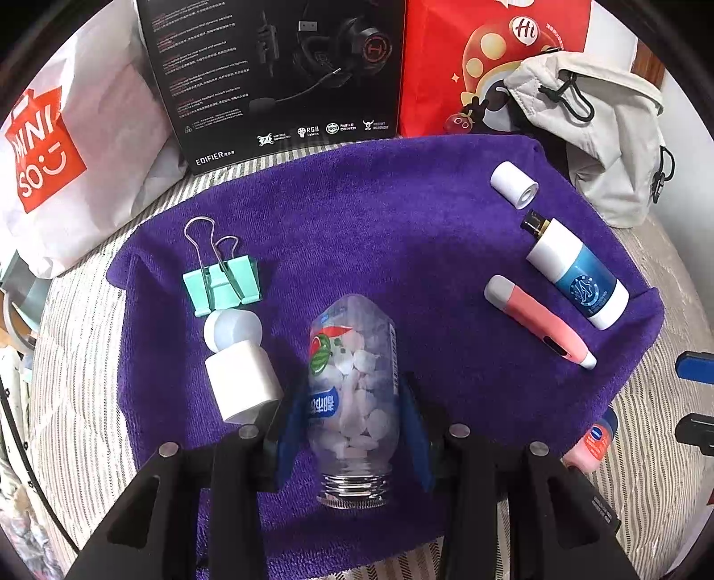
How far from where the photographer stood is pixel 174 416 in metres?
0.105

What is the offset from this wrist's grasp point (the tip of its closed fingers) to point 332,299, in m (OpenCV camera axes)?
(-0.011, -0.040, 0.016)

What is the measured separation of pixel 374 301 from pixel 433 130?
19.5 cm

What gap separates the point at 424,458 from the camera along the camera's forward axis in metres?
0.073

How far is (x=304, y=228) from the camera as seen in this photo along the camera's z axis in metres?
0.169

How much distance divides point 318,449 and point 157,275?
0.443 feet

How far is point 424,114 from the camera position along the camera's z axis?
0.672 ft

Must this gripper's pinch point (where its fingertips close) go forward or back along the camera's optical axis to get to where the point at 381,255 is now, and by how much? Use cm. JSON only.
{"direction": "forward", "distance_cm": 2.9}

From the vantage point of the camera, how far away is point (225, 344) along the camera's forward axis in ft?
0.370

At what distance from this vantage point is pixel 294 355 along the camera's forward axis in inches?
5.21

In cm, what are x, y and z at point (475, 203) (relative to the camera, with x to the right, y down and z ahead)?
(9.3, -8.1, 18.3)

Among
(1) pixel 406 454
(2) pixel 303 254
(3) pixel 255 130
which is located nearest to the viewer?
(1) pixel 406 454

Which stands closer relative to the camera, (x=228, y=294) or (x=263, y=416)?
(x=263, y=416)

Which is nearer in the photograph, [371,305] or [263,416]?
[263,416]

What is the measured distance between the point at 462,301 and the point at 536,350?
5.4cm

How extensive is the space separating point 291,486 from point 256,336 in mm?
72

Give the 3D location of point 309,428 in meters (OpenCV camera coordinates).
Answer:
(-0.016, 0.045, 0.097)

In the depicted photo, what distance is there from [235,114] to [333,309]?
0.205 metres

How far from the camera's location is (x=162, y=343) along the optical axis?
0.120 m

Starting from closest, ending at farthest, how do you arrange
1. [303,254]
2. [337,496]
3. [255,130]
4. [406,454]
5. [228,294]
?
[337,496], [406,454], [228,294], [303,254], [255,130]

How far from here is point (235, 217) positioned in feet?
0.521

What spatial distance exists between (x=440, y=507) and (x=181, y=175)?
0.325 meters

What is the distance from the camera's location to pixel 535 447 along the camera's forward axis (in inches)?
2.49

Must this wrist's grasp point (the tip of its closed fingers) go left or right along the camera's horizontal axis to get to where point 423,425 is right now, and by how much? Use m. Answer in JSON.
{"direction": "right", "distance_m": 0.023}

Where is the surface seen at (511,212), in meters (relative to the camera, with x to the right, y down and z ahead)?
(0.124, -0.077, 0.180)

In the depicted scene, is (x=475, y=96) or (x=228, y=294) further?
(x=475, y=96)

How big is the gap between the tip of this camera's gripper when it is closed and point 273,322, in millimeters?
51
